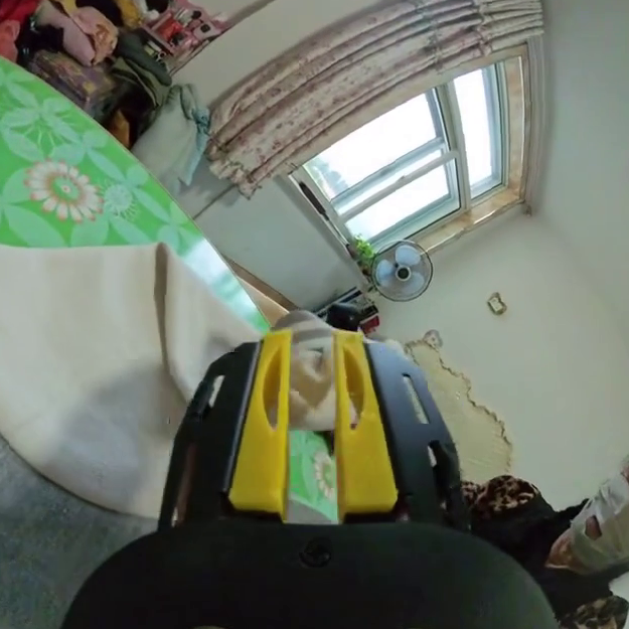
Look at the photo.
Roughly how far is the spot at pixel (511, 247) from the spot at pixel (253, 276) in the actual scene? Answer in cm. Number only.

310.2

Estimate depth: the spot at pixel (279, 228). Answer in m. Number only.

2.326

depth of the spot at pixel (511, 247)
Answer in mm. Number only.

2998

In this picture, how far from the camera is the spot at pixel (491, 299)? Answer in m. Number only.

2.992

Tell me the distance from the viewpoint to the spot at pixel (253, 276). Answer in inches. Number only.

104.9

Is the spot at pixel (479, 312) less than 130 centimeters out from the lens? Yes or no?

no

